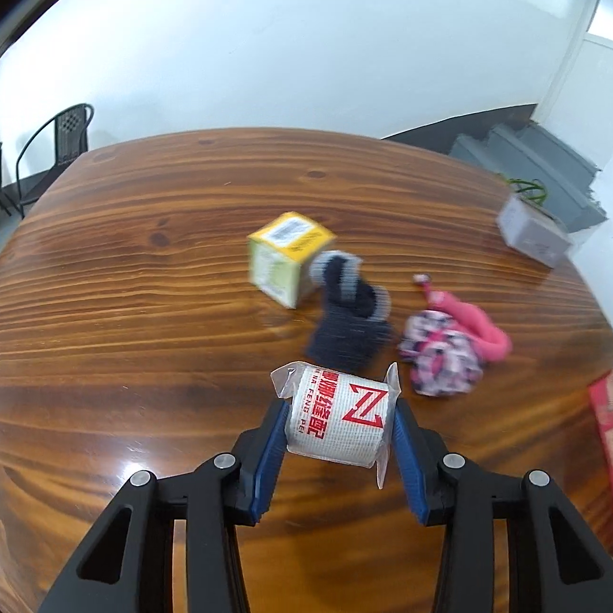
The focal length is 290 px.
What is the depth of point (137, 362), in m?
0.176
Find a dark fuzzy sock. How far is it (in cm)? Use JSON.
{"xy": [350, 324], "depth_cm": 17.5}
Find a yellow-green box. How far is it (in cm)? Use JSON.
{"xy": [286, 255], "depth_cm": 18.8}
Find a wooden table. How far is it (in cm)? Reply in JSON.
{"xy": [122, 291], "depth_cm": 20.4}
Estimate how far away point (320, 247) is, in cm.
20.3
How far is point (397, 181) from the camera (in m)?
0.400
